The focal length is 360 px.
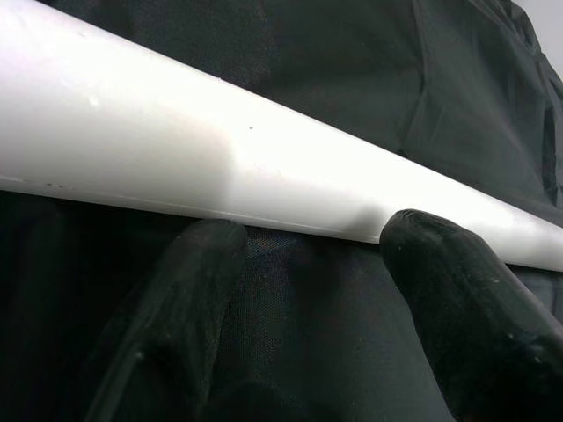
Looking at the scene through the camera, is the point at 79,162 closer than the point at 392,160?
Yes

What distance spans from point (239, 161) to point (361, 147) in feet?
0.135

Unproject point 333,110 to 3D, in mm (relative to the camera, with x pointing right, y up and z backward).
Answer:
(20, 42, -148)

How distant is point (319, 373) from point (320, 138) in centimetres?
6.8

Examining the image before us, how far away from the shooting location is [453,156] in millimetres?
199

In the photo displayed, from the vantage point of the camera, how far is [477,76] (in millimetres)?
271

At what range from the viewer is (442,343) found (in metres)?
0.067

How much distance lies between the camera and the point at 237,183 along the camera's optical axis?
0.289 feet

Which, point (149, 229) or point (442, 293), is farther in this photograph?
point (149, 229)

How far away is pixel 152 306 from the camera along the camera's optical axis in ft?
0.196

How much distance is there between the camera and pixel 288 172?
93 millimetres

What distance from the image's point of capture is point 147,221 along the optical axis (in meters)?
0.094

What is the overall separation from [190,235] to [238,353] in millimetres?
38

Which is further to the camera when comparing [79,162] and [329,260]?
[329,260]

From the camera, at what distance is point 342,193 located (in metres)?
0.103

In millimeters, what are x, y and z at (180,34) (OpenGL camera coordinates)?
(-32, 54, -110)
